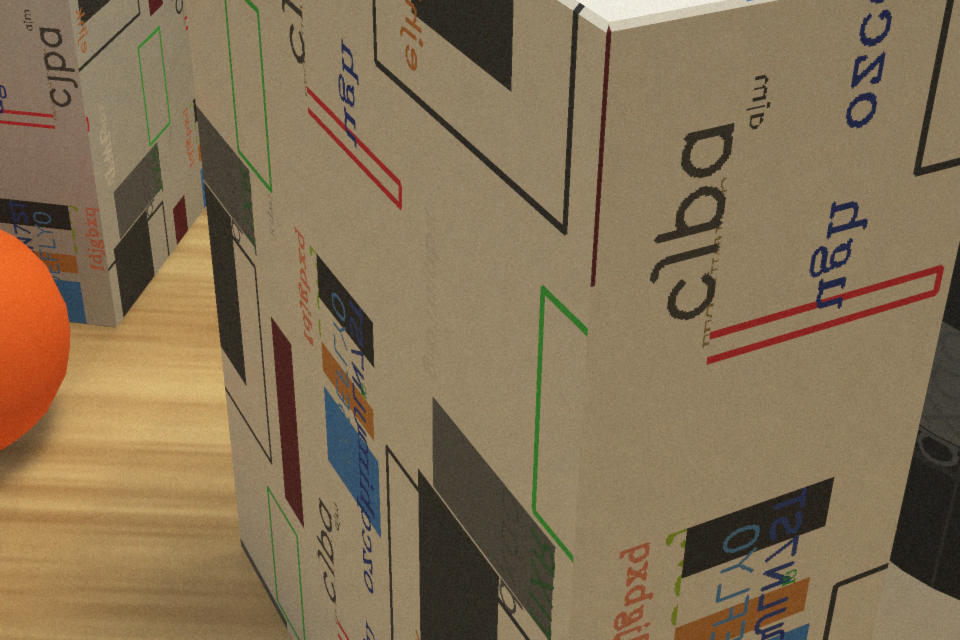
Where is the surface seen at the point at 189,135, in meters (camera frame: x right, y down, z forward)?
(-0.104, -0.066, 0.520)

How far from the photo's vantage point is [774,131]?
0.174m

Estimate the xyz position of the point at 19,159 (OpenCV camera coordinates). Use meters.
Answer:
(-0.141, -0.049, 0.448)

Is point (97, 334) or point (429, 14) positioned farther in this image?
point (97, 334)

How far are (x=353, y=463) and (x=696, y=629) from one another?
8.4 centimetres

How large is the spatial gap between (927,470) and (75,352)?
0.896 ft

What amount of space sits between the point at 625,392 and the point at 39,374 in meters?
0.254

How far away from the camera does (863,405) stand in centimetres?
20.9

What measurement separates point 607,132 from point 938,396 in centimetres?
16.5

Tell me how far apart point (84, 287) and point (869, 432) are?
0.317 metres

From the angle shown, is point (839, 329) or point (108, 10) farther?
point (108, 10)

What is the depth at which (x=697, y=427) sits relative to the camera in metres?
0.194

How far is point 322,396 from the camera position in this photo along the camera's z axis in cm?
28.5

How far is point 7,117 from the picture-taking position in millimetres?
441

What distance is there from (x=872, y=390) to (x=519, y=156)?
65mm

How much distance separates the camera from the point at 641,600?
20.7 cm

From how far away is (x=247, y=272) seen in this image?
0.314 metres

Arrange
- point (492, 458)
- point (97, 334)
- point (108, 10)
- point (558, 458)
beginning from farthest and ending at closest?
point (97, 334) > point (108, 10) > point (492, 458) > point (558, 458)

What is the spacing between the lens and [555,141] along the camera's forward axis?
0.563 ft

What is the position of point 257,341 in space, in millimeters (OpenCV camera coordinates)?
(-49, 5, 320)

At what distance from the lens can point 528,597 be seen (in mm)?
214

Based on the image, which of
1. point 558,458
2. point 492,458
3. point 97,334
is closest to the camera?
point 558,458
